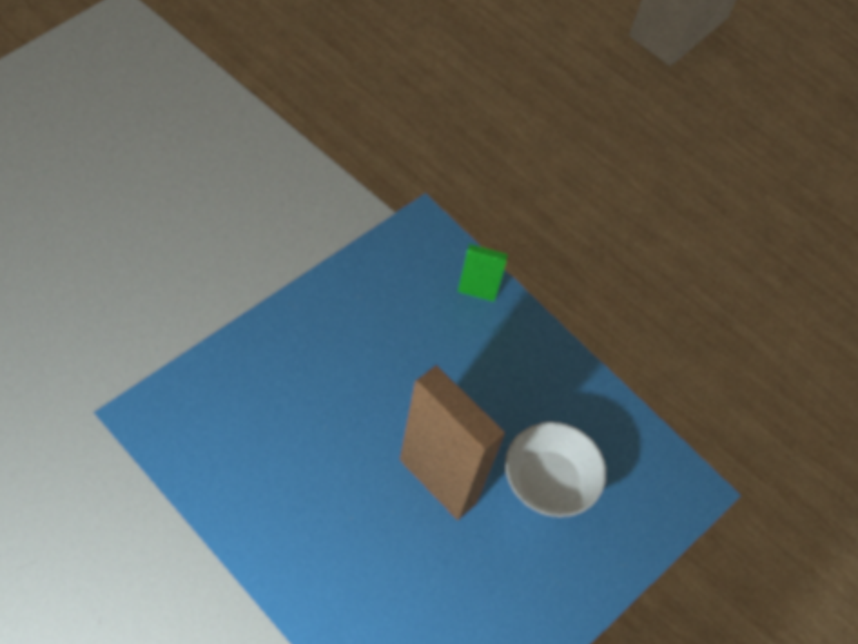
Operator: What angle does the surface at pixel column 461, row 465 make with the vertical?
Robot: 0°.
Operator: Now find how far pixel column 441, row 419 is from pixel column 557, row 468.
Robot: 7.2 inches.
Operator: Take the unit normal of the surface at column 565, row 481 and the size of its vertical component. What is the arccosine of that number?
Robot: 0°.
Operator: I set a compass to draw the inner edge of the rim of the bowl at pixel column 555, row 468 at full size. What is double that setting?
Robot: 3.4 inches.
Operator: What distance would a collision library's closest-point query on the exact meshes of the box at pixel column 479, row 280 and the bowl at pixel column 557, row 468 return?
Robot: 6.0 inches.
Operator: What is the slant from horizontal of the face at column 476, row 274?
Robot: 90°.
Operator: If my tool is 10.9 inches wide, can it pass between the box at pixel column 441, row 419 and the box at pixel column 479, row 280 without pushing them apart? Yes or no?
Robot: No.
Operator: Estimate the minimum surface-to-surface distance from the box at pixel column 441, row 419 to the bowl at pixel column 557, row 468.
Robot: 1.1 inches.
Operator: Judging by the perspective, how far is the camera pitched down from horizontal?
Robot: 58°.
